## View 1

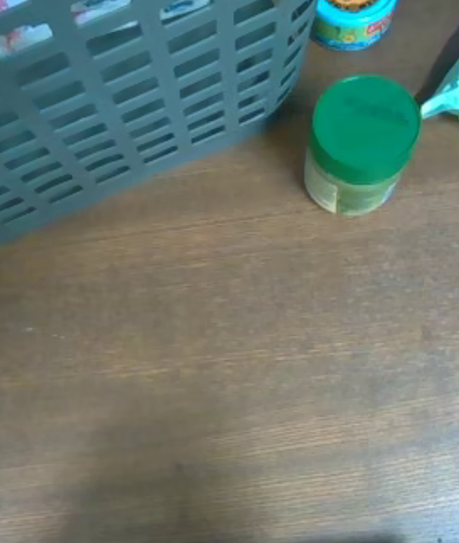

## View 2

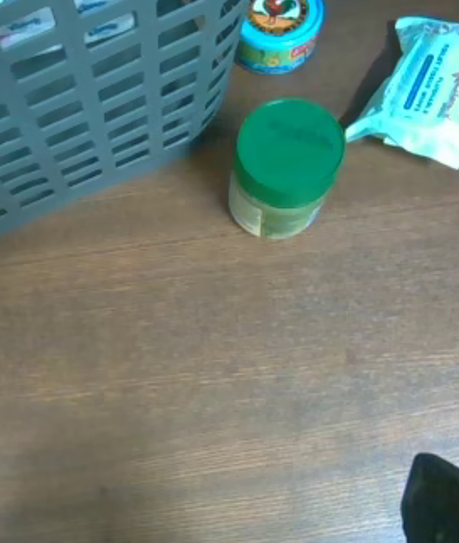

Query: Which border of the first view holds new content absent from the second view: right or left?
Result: Left.
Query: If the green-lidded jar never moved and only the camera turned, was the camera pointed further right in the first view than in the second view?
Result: No.
